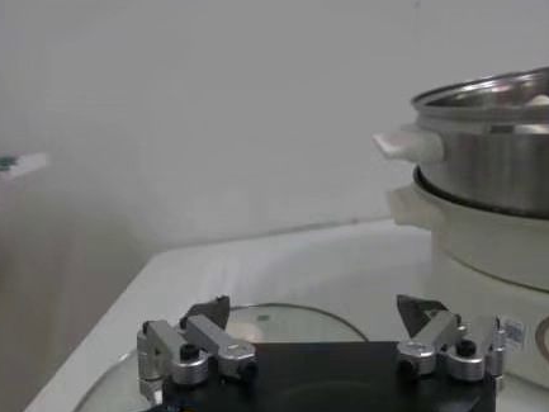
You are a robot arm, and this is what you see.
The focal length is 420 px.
Input: Point to any cover.
Output: (289, 323)
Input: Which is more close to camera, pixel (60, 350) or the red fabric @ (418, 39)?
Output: No red fabric in view, so I can't say.
Input: Is the gap between the camera and pixel (242, 43) smaller than 150 cm? Reply YES or NO.
Output: YES
